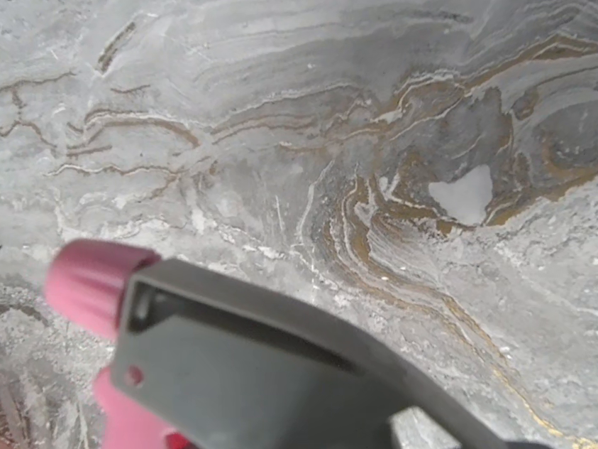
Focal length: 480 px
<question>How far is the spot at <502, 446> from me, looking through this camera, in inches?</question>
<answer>about 3.2 inches</answer>
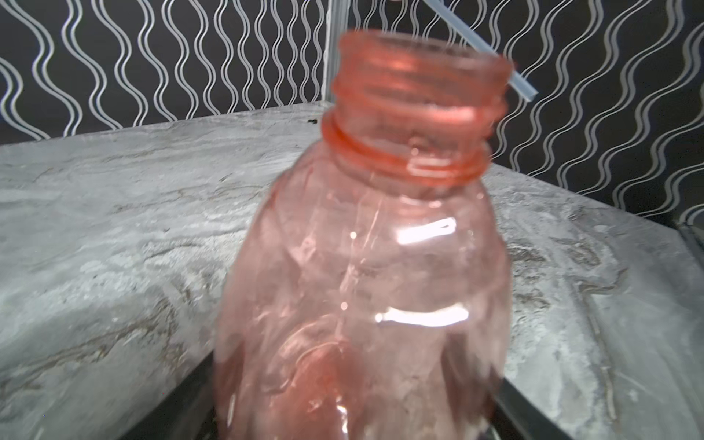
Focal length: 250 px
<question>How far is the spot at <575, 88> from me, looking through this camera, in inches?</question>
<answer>about 15.7 inches</answer>
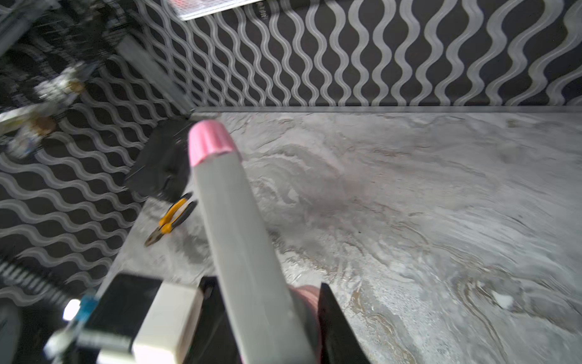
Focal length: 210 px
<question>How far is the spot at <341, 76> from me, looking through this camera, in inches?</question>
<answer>about 19.2 inches</answer>
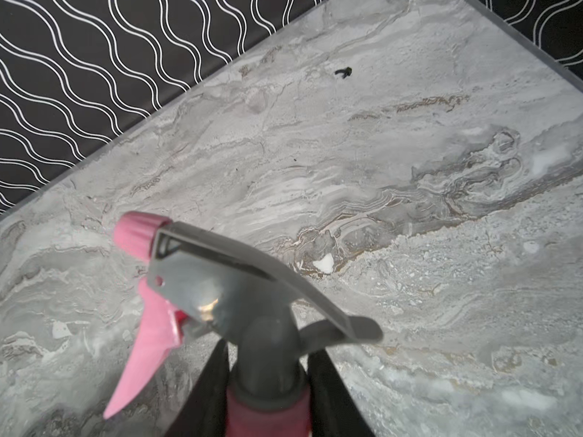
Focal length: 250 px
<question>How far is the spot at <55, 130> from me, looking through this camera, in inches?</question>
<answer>about 13.7 inches</answer>
